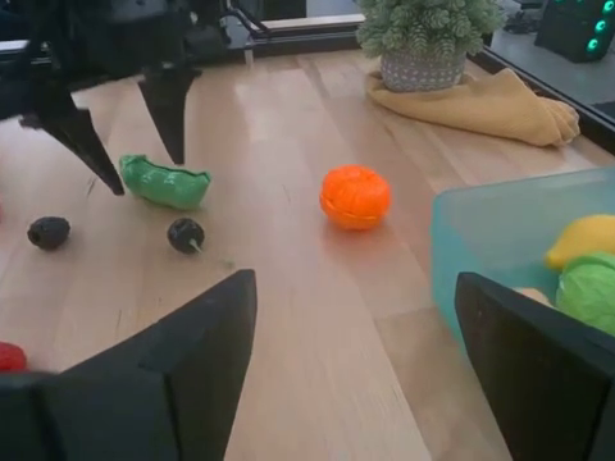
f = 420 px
Seen from the camera, the point at column 210, row 117 lies at a depth of 46.8 centimetres.
Seen from the camera, the point at column 492, row 361 lies at a depth of 8.8 centimetres.
Seen from the camera, the point at column 204, row 208 lies at a depth of 34.2 centimetres.
Seen from the camera, the point at column 447, row 51 lies at a depth of 40.3 centimetres.
Seen from the camera, the point at column 605, row 273 lies at a depth of 21.8 centimetres.
Seen from the camera, the point at column 338, row 336 lies at a depth of 24.6 centimetres.
The camera is separated from the point at column 26, row 227 by 32.9 centimetres.
The distance from the point at column 26, row 227 to the point at column 204, row 208 is 13.9 centimetres.
